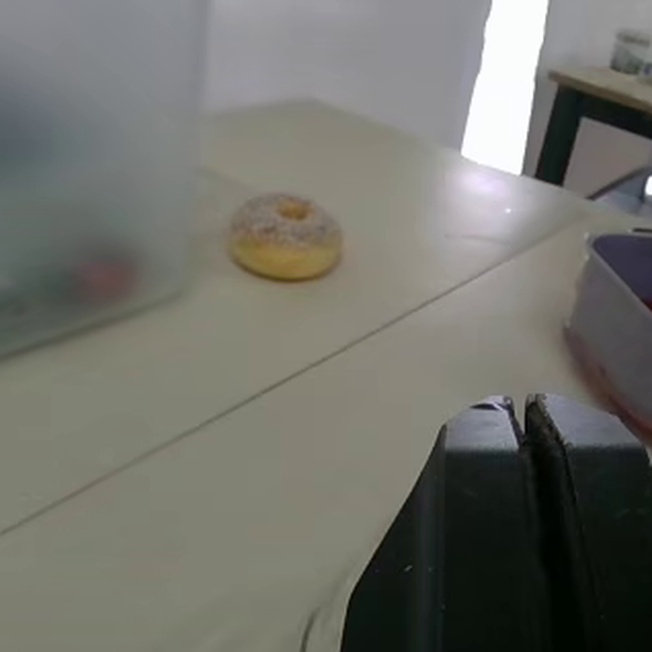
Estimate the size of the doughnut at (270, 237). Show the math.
Physical span ≈ 7.5 cm
Opposite edges: (228, 237), (341, 237)
Apparent span = 341 - 228 = 113 px
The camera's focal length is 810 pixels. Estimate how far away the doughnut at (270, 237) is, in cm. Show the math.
Distance from the camera = focal length · physical span / apparent span = 810 · 7.5 / 113 = 53.8 cm
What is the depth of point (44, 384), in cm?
38.5
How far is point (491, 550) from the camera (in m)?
0.065
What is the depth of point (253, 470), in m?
0.361
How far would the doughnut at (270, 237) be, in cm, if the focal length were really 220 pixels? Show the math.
Distance from the camera = focal length · physical span / apparent span = 220 · 7.5 / 113 = 14.6 cm
